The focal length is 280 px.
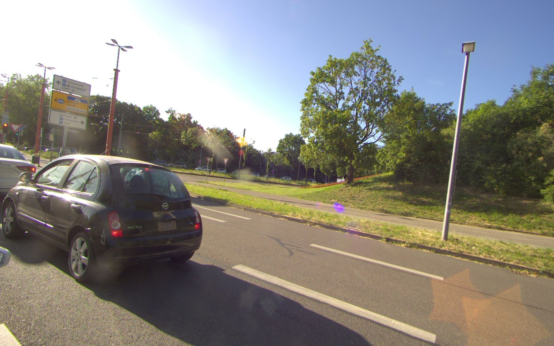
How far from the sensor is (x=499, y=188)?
16644 mm

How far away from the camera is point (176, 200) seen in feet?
13.3

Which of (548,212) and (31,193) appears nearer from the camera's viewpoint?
(31,193)

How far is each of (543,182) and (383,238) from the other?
13.4 metres

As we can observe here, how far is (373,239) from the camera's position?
9423mm

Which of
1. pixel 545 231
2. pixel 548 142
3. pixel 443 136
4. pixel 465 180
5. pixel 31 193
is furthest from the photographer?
pixel 443 136

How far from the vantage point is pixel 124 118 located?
6196cm

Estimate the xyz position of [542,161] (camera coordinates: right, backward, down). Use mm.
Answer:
(14773, -15923, -1070)

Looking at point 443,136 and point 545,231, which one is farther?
point 443,136

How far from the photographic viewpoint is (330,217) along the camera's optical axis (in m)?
12.1

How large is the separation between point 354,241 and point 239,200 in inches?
298

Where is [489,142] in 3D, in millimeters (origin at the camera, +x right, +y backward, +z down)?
(14097, -19026, -2482)

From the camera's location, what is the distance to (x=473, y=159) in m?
18.7

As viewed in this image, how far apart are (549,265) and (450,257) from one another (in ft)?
7.52

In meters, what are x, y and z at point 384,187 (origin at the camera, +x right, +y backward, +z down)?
(7.93, -21.30, 0.48)

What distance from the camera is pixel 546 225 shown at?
13.2m

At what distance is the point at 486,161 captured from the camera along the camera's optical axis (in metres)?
17.8

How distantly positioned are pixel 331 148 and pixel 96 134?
201 ft

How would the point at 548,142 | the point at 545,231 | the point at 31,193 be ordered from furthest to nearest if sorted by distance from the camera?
the point at 548,142 > the point at 545,231 > the point at 31,193

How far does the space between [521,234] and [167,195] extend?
14.9 meters

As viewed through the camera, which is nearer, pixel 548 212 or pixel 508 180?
pixel 548 212

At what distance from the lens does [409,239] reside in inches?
366

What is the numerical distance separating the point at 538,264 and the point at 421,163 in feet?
46.3
